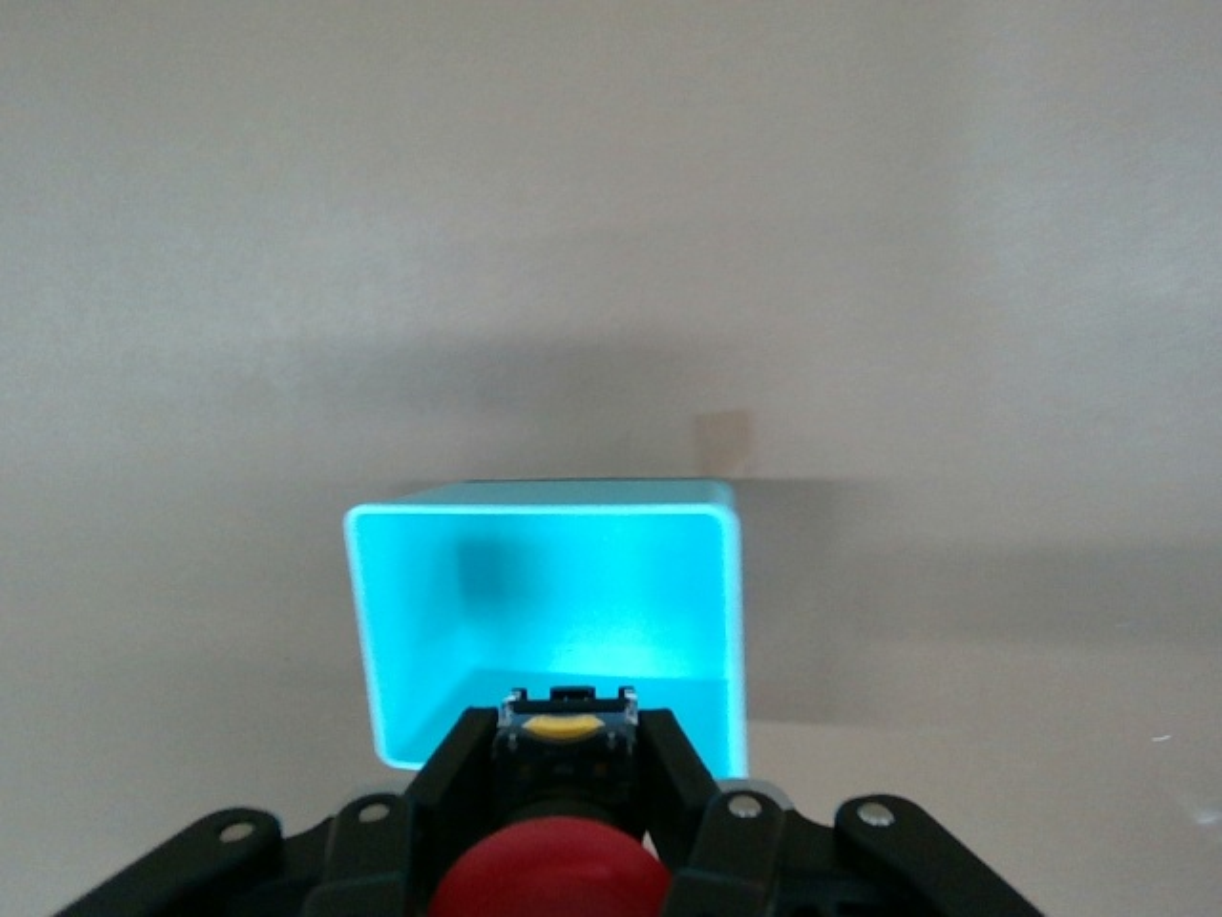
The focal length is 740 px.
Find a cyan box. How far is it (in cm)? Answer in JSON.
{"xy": [545, 604], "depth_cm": 33.6}
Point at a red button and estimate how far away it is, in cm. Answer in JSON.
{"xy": [548, 868], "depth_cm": 10.2}
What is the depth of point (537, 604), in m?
0.34
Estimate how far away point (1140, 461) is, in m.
0.27
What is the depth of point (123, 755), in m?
0.41
